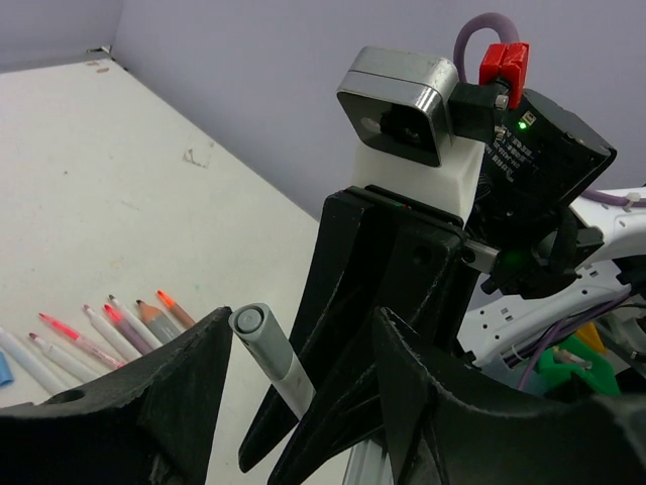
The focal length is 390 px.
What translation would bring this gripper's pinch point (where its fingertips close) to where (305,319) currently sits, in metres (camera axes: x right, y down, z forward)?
(-0.002, 0.008, 0.026)

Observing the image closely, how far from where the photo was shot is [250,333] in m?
0.107

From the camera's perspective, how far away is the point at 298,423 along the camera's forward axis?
16.2 cm

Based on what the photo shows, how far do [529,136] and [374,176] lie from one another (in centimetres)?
8.1

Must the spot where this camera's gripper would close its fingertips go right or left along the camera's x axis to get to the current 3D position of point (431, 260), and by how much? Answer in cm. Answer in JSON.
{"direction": "right", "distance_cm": 4.7}

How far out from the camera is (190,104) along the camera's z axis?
79.7 cm

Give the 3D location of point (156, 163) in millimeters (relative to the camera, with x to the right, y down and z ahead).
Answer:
(-277, -132, 629)

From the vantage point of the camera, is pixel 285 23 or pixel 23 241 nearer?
pixel 23 241

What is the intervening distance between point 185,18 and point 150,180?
0.339 meters

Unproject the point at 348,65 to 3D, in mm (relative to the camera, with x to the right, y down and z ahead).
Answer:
(33, -309, 672)

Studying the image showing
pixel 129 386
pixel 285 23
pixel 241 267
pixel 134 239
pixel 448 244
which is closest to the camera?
pixel 129 386

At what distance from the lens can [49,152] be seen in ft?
1.725

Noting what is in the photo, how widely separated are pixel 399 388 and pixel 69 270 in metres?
0.459

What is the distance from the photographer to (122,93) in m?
0.692

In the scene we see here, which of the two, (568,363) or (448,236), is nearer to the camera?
(448,236)

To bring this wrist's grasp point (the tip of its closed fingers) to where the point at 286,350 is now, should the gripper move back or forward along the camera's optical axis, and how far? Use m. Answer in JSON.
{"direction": "back", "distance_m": 0.024}

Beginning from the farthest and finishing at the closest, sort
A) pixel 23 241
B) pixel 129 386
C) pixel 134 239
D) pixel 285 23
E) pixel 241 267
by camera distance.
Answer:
pixel 285 23, pixel 241 267, pixel 134 239, pixel 23 241, pixel 129 386

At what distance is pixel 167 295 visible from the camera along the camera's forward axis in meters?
0.486

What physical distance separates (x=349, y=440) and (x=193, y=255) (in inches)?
17.10

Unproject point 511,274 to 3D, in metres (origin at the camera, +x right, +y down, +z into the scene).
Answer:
(0.121, 0.019, 0.260)

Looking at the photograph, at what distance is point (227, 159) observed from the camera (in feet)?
2.438

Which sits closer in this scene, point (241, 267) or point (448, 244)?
point (448, 244)

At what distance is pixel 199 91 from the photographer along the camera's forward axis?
77.6 cm

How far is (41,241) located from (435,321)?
463 millimetres

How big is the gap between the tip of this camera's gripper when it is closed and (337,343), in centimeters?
4.0

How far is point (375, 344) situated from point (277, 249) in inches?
21.09

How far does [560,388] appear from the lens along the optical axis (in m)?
0.802
